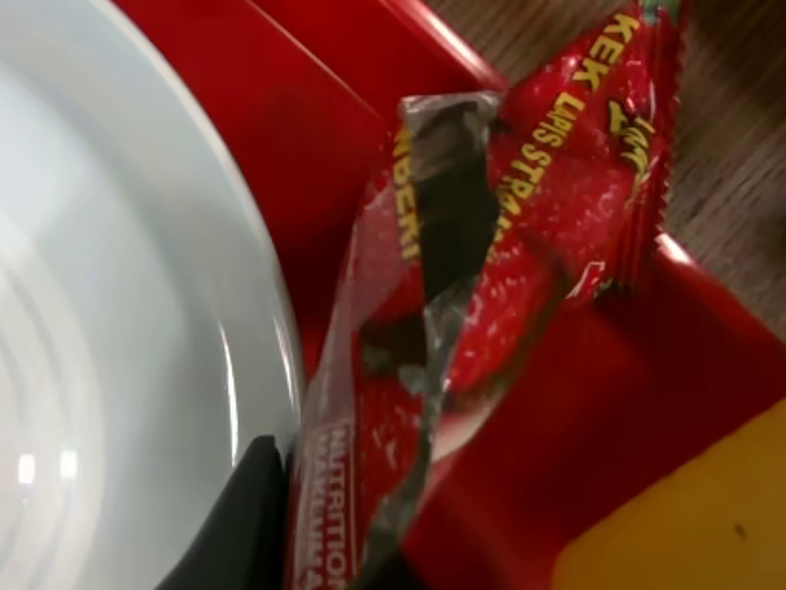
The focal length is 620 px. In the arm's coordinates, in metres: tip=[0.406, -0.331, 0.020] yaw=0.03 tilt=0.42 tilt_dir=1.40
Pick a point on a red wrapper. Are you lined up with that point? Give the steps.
Red wrapper: pixel (507, 227)
Going straight down, the gripper lands at: (286, 419)
Offset right in the picture ≈ 0.016 m
Offset up in the picture ≈ 0.038 m
Picture right, in the arm's axes = (cos(yaw), sin(yaw)) = (cos(0.03), sin(0.03)) = (1.000, 0.030)
Picture up, in the arm's axes = (-sin(yaw), cos(yaw)) = (-0.030, 1.000)
Move = offset right × picture right + offset up × picture up = 0.016 × (1.000, 0.030) + 0.038 × (-0.030, 1.000) = (0.015, 0.038) m
New position = tip + move = (0.406, -0.331) + (0.015, 0.038) = (0.421, -0.293) m
Distance to move = √(0.015² + 0.038²) = 0.041 m
Lined up (within 0.02 m)? 0.041 ≥ 0.02, so no
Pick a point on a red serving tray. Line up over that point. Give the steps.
Red serving tray: pixel (295, 37)
Going straight down, the gripper lands at: (286, 419)
Offset right in the picture ≈ 0.000 m
Offset up in the picture ≈ 0.072 m
Picture right, in the arm's axes = (cos(yaw), sin(yaw)) = (cos(0.03), sin(0.03)) = (1.000, 0.030)
Picture up, in the arm's axes = (-sin(yaw), cos(yaw)) = (-0.030, 1.000)
Move = offset right × picture right + offset up × picture up = 0.000 × (1.000, 0.030) + 0.072 × (-0.030, 1.000) = (-0.002, 0.072) m
New position = tip + move = (0.406, -0.331) + (-0.002, 0.072) = (0.404, -0.259) m
Distance to move = √((-0.002)² + 0.072²) = 0.072 m
Lined up already (within 0.02 m)? 0.072 ≥ 0.02, so no
